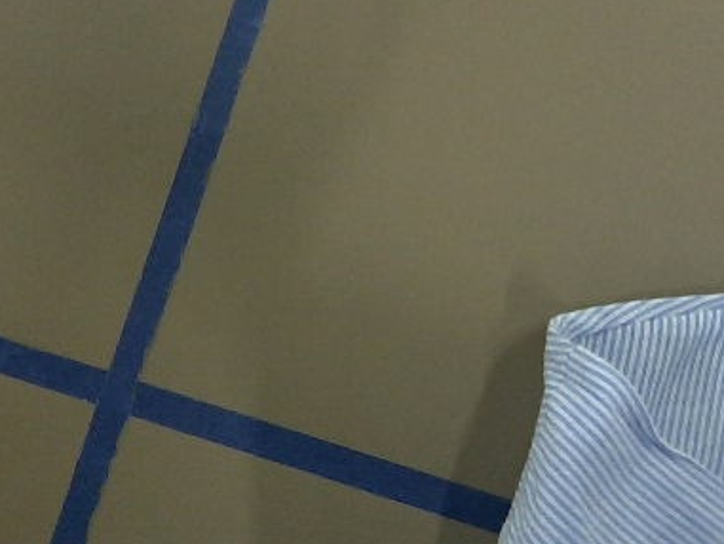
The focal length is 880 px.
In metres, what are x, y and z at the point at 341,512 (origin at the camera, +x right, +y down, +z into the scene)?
(-0.006, 0.068, 0.256)

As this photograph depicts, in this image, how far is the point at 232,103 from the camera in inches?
10.24

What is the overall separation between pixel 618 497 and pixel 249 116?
0.487 ft

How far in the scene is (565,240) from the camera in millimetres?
261

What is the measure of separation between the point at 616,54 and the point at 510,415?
11.2cm

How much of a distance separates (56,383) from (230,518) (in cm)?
6.3

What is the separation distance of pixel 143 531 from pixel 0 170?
0.367ft

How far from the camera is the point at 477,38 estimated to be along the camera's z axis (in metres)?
0.263

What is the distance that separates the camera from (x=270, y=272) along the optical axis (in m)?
0.258

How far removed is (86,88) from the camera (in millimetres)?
259

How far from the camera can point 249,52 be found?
261 mm

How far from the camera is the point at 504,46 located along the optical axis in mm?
263

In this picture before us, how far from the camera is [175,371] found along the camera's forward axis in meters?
0.257

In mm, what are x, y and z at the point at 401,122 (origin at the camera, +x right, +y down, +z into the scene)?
(12, -44, 261)

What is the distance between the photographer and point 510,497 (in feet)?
0.844

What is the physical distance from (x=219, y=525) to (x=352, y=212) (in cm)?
9.7

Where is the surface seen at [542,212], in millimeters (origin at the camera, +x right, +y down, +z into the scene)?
(53, -18, 261)

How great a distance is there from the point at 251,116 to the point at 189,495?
0.362 ft
